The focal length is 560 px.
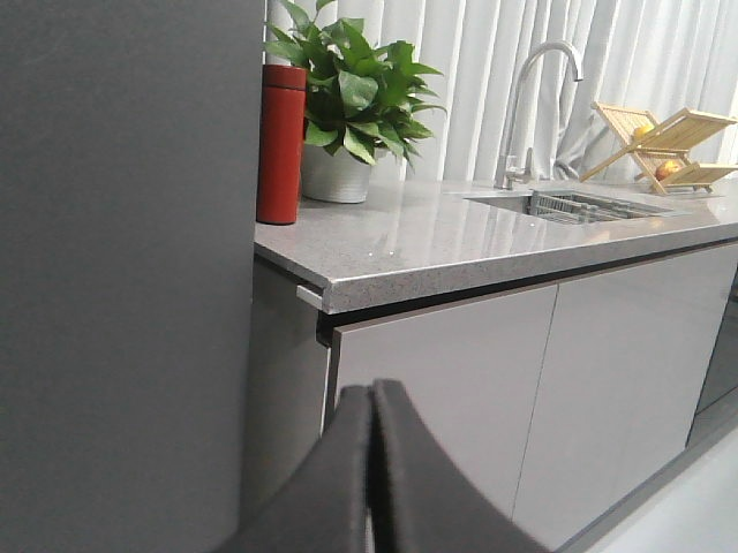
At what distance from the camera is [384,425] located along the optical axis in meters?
0.093

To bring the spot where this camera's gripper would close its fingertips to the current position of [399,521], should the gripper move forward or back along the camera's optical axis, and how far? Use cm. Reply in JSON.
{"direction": "back", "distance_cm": 4.8}

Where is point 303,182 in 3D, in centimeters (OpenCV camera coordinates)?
(-14.2, -16.7, 114.6)

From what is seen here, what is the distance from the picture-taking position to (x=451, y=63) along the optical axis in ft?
5.060

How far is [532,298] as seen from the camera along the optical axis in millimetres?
942

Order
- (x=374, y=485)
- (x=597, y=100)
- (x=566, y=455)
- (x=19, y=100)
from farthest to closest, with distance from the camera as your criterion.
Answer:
(x=597, y=100) > (x=566, y=455) > (x=19, y=100) > (x=374, y=485)

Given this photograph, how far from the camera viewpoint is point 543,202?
5.459ft

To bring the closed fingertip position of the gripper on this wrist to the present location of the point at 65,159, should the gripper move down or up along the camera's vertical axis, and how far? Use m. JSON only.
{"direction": "up", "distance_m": 0.099}

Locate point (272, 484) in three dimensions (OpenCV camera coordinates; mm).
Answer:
(-148, 322, 831)

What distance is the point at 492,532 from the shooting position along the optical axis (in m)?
0.066

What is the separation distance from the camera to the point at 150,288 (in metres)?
0.443

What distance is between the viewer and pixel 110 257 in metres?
0.406

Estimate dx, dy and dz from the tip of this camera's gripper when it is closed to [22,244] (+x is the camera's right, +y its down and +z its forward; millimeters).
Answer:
(-220, -44, 239)

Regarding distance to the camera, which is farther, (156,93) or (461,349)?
(461,349)

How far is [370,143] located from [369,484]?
0.973m

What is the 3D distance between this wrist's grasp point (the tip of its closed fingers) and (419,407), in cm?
72.8

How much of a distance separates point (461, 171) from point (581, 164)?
70.7 centimetres

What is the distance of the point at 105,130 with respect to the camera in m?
0.377

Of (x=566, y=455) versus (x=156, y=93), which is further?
(x=566, y=455)

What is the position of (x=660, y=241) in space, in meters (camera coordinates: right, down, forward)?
(0.609, -0.049, 1.209)

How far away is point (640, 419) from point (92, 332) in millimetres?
1377

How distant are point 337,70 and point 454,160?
76.5 centimetres

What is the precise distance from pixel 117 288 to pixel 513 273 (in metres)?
0.621

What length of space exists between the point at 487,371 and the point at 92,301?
655mm

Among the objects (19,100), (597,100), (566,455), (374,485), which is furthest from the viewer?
(597,100)

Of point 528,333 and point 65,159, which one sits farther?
point 528,333

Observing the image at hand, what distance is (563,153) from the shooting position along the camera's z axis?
2139mm
